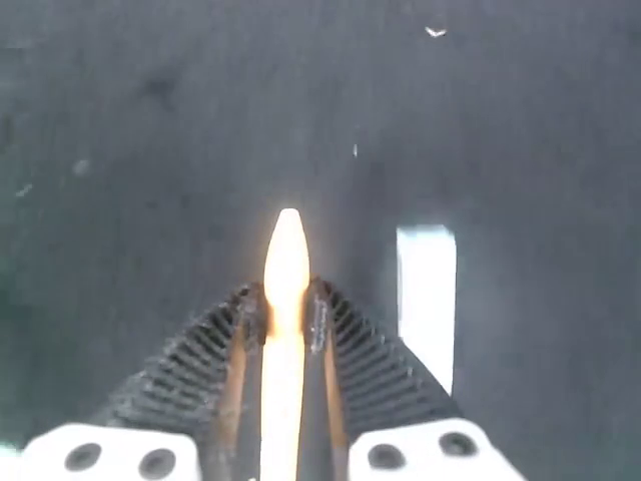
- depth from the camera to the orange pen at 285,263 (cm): 12.8
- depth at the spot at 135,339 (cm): 17.2
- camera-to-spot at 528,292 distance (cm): 16.0
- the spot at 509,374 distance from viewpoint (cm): 17.1
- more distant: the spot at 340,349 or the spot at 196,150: spot at 196,150
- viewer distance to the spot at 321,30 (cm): 13.6
